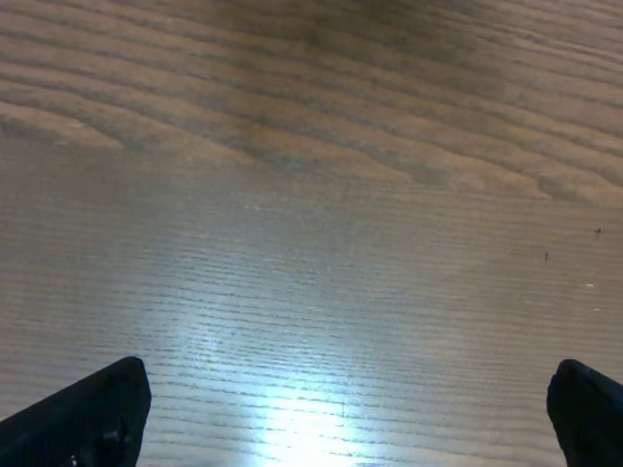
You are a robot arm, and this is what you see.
the point at column 7, row 428 depth value = 3 in
the point at column 452, row 21 distance from lens = 9 in
the point at column 587, row 210 distance from lens = 10 in
the point at column 232, row 300 range from camera = 10 in
